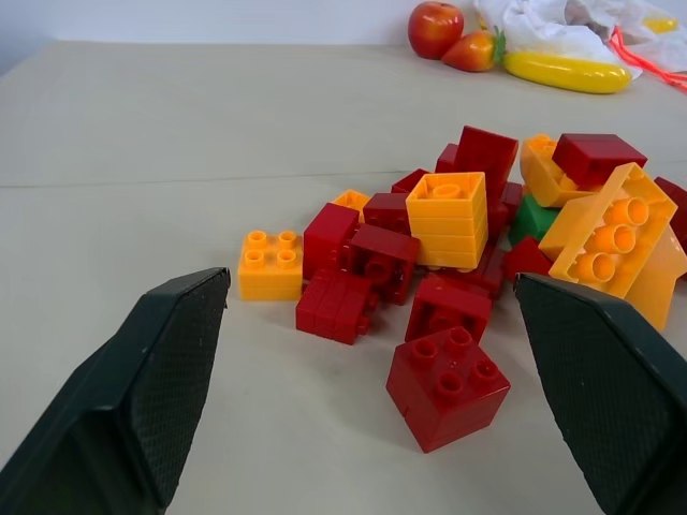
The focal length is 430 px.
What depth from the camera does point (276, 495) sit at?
0.142 meters

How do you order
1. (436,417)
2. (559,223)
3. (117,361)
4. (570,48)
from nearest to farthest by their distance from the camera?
1. (117,361)
2. (436,417)
3. (559,223)
4. (570,48)

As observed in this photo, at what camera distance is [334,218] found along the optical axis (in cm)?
22.7

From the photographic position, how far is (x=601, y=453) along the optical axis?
0.070 meters

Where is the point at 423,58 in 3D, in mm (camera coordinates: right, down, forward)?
(114, -287, 599)

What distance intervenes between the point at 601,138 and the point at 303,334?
0.604ft

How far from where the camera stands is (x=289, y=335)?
0.200 metres

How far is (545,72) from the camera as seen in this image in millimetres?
526

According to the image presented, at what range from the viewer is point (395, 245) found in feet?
0.687

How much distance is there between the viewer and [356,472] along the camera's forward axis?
0.150 meters

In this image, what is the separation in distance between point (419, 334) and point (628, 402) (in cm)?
12.9

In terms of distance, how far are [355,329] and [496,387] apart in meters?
0.068

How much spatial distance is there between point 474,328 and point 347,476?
0.077 meters

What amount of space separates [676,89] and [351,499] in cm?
67.1

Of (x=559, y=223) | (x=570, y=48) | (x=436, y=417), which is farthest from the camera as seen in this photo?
(x=570, y=48)

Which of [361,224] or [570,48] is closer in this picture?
[361,224]

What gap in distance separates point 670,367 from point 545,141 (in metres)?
0.217

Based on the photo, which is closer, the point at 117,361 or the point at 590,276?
the point at 117,361

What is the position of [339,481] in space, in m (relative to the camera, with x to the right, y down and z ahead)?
(-0.001, 0.078, 0.148)

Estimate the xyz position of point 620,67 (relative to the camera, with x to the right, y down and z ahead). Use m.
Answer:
(0.338, -0.235, 0.508)

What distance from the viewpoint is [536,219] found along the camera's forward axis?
0.223 meters

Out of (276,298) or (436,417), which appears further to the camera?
(276,298)

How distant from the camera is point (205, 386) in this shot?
0.085 m
